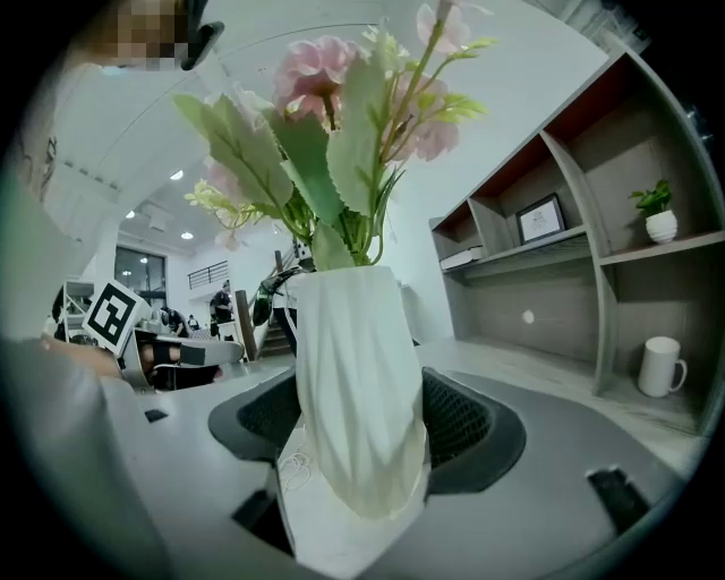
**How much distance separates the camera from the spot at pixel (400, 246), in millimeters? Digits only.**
1651

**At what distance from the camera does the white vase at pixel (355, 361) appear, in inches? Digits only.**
2.7

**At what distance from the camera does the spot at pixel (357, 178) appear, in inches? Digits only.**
2.8

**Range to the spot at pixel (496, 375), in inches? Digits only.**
15.1

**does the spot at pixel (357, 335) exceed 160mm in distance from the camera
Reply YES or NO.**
NO

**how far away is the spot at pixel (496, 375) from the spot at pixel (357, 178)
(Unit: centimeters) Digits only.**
57.8

